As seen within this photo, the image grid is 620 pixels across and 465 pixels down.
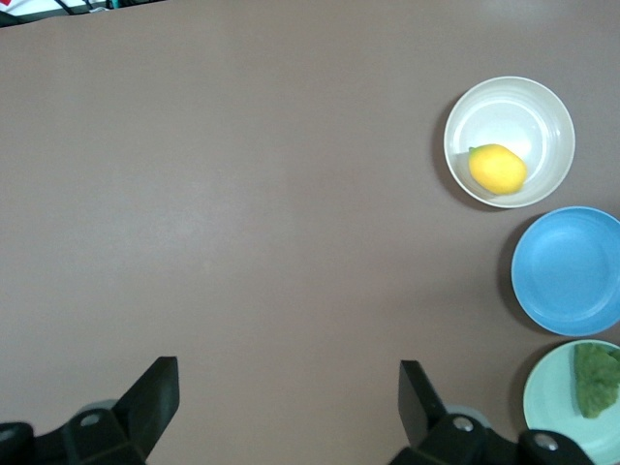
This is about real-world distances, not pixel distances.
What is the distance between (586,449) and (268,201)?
24.81 inches

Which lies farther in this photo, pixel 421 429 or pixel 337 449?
pixel 337 449

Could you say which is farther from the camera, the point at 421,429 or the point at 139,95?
the point at 139,95

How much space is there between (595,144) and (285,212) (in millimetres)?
499

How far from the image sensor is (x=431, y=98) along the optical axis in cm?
58.6

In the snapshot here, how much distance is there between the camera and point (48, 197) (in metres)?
0.592

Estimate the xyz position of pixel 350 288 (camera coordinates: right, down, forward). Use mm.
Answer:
(58, 81, 593)

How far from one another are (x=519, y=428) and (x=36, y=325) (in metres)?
0.792

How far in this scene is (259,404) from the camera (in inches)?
23.49

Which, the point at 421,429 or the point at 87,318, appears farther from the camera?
the point at 87,318

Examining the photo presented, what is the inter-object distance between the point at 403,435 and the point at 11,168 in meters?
0.756

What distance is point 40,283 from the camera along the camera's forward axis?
595 mm

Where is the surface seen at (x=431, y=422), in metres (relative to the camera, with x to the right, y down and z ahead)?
(0.036, 0.056, 0.113)

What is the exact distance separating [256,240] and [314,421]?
0.996 feet

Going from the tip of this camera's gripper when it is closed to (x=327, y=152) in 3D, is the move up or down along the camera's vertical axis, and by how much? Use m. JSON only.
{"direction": "up", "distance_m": 0.194}

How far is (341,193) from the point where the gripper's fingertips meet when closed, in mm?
448

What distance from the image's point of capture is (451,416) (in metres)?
0.109

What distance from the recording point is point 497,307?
59.2cm

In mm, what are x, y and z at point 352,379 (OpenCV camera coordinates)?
(62, 227, 595)

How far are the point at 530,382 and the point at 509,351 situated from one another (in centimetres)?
5.3

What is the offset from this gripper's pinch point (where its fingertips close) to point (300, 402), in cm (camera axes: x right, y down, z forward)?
(-0.9, 20.2, 43.2)

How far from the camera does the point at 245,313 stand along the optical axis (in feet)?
1.950

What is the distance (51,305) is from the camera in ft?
1.955

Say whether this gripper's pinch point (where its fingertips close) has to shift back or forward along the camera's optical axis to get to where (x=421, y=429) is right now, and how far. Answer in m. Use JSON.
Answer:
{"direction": "back", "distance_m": 0.047}

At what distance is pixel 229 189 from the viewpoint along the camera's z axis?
591mm
